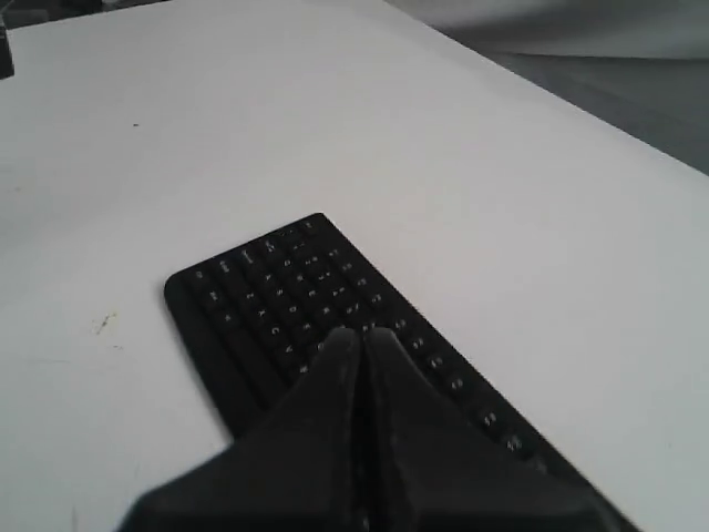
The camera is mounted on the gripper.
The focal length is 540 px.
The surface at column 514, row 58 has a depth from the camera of 40.4 in.
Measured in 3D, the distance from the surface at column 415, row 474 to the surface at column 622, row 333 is 15.5 in.
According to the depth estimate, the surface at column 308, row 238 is 17.1 in from the camera.
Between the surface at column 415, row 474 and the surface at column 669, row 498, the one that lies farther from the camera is the surface at column 669, row 498.
